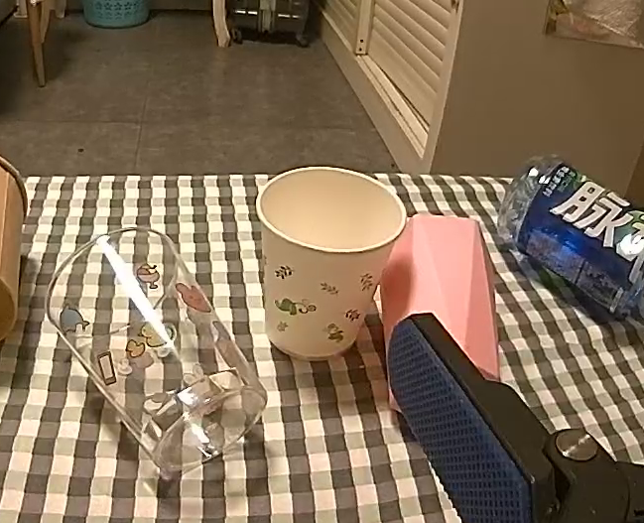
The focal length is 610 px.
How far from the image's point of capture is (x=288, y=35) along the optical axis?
2.294 metres

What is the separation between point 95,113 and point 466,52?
1047 mm

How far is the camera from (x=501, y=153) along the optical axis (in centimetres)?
132.0

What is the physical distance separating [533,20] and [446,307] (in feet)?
3.459

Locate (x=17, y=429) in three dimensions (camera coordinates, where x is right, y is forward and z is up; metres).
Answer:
(-0.134, 0.251, -0.083)

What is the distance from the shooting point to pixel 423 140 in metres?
1.425

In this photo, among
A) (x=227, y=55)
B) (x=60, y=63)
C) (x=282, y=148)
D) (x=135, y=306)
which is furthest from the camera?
(x=227, y=55)

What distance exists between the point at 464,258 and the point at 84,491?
0.688 feet

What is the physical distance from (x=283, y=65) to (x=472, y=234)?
1.871m

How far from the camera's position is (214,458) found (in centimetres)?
26.5

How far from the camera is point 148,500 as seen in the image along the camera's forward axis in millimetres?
239

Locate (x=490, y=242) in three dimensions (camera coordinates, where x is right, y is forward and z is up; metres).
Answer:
(0.121, 0.426, 0.010)

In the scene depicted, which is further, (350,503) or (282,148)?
(282,148)

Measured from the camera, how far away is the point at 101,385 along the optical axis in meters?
0.245

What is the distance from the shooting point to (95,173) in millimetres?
1363

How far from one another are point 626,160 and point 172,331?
1472mm

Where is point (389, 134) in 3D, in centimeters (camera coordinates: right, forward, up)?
(18.8, 162.3, 33.2)

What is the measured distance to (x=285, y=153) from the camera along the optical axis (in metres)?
1.565

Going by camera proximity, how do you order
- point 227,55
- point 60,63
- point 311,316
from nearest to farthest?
point 311,316 < point 60,63 < point 227,55

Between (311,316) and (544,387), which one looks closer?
(311,316)

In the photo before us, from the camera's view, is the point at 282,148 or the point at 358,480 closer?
the point at 358,480

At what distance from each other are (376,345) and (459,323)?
68mm

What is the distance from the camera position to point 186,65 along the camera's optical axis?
197.6 cm
